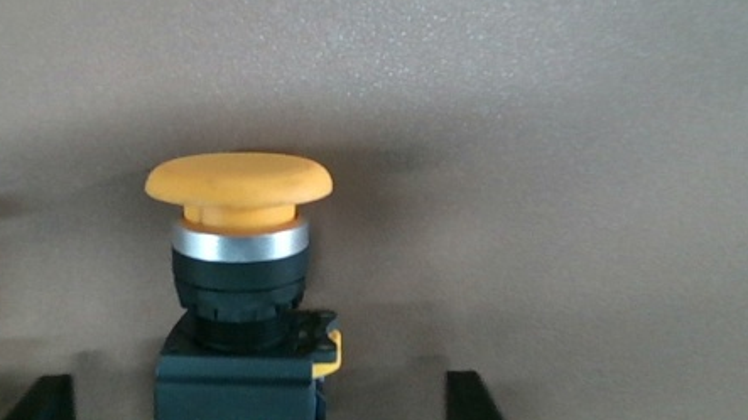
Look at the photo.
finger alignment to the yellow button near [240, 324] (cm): 0.2 left, 2.5 up
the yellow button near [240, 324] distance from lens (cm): 13.8
